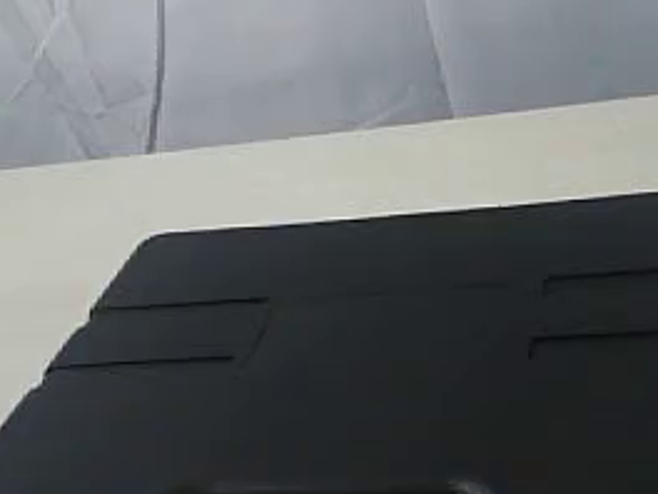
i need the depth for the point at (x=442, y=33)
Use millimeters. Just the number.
712
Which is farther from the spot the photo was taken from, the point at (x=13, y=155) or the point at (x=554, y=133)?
point at (x=13, y=155)
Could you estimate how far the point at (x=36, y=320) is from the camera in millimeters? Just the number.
578
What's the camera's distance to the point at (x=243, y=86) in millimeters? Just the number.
763
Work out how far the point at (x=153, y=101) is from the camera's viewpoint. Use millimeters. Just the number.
784
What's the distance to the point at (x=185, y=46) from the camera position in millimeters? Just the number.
759
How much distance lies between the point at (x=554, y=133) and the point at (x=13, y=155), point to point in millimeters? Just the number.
385
